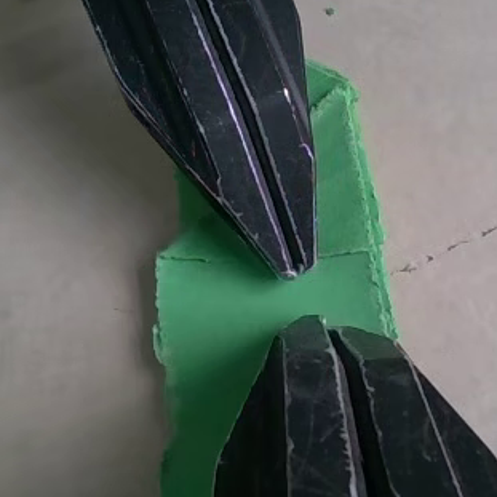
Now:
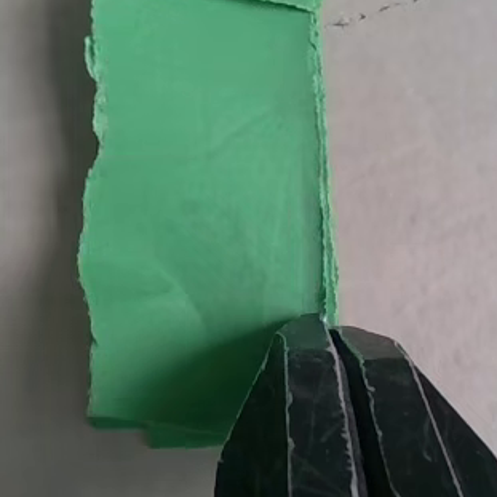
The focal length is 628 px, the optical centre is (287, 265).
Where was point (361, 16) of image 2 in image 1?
[429, 258]
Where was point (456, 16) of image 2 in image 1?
out of view
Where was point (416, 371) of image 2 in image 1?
on the gripper
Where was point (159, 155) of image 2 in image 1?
hidden
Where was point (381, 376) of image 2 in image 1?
on the gripper
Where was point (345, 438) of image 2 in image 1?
on the gripper
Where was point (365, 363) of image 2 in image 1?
on the gripper
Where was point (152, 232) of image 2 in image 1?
out of view
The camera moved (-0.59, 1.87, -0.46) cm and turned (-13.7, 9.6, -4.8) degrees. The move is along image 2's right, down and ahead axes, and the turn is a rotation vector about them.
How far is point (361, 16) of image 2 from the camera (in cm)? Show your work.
Match in image 1: (429, 258)
Lens distortion: small
With the camera's turn undone = (429, 258) rotated by (13.7, -9.6, 4.8) degrees = (330, 114)
Parallax in y = 114 - 16 = 98 px
Pixels from centre = 114 - 265 = -151 px
Depth = (focal length * move down - pixels from centre * move ahead) / parallax = (628 * 1.87 - (-151) * (-0.46)) / 98 = (1174.36 - 69.46) / 98 = 1104.9 / 98 = 11.3 cm
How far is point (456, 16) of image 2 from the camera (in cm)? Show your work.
Match in image 1: out of view, so can't triangulate
Depth ~ 11.4 cm
